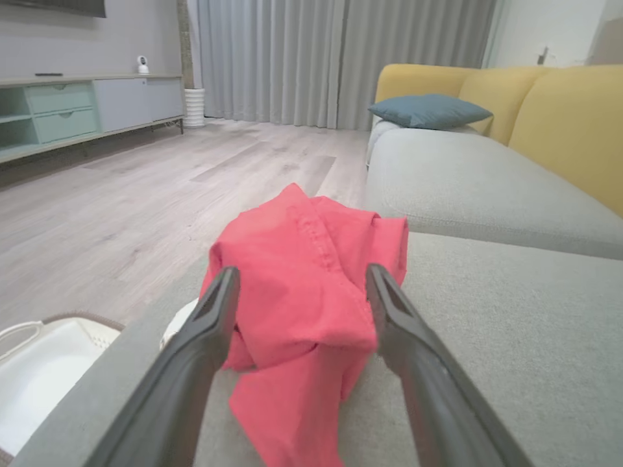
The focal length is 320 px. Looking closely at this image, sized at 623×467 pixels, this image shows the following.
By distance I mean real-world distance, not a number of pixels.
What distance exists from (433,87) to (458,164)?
202.8 centimetres

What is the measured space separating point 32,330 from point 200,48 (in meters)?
3.878

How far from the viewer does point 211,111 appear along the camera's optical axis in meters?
3.903

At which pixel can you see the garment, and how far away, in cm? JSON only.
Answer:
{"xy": [300, 299], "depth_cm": 18.3}

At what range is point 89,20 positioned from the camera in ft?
7.152

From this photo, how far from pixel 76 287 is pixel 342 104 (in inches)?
131.02

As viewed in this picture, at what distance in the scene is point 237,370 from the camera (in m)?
0.243

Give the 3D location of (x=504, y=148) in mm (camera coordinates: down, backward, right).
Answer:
(-330, -1261, 753)

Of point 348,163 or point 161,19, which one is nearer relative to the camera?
point 348,163

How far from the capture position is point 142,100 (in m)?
2.341

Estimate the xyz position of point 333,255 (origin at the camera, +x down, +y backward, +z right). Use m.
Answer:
(0.017, -0.241, 0.016)

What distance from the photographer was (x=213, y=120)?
3.695 meters

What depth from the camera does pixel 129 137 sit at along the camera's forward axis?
8.724 ft

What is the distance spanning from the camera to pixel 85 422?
0.212m

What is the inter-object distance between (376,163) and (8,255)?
50.98 inches

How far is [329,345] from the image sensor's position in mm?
172

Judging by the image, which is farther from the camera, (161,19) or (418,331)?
(161,19)

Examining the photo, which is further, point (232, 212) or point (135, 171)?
point (135, 171)
